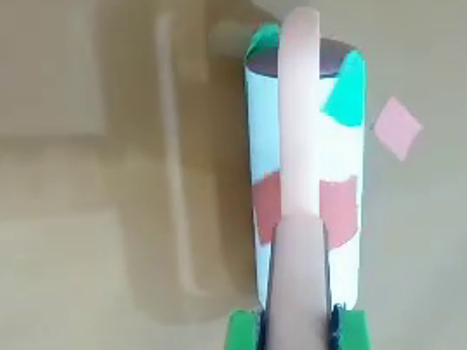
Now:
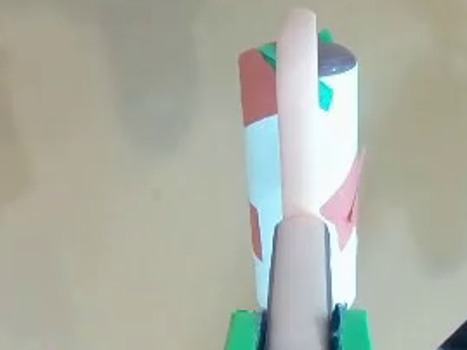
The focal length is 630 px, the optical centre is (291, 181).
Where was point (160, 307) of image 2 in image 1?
[431, 249]
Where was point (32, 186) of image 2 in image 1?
[387, 108]
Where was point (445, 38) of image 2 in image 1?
out of view
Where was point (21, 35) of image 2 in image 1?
out of view
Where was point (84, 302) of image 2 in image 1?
[389, 234]
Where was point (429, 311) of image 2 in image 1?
out of view
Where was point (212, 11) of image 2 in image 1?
out of view
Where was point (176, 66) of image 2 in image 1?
out of view
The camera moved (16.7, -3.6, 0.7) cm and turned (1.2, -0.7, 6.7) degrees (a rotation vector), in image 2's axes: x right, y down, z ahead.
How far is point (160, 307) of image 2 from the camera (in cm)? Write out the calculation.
In image 1: (431, 249)
Lens distortion: small
Without the rotation = (431, 249) rotated by (-1.2, 0.7, -6.7) degrees = (447, 245)
Disparity in x = 447 − 160 = 287 px
Pixels from centre = 447 − 291 = 156 px
Depth = (focal length × move right − pixels from centre × move ahead) / disparity = (630 × 16.7 − 156 × 0.7) / 287 = (10521 − 109.2) / 287 = 10411.8 / 287 = 36.3 cm
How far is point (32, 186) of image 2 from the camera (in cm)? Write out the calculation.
In image 1: (387, 108)
Lens distortion: too large to triangulate
Depth by eye ≈ 28.2 cm
